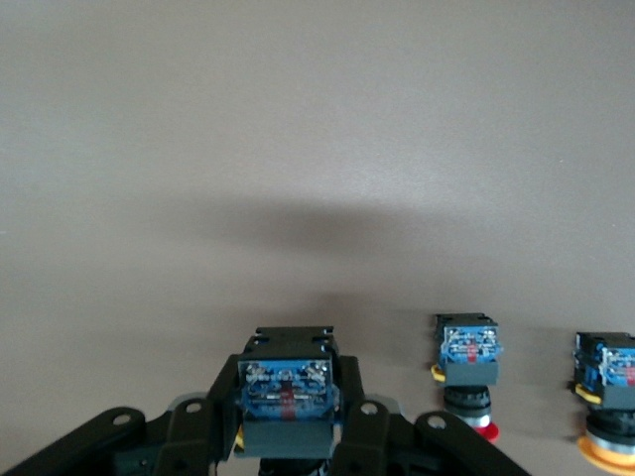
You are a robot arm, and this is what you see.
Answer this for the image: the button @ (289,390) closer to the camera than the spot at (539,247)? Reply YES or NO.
YES.
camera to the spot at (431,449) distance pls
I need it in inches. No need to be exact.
Roughly 4 in.
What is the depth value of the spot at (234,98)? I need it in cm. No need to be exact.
Roughly 26 cm.
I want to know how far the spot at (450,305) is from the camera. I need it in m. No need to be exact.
Roughly 0.26 m.
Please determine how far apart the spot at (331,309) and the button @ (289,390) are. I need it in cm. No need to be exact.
Roughly 14 cm.
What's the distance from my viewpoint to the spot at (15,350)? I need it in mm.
Roughly 297 mm.
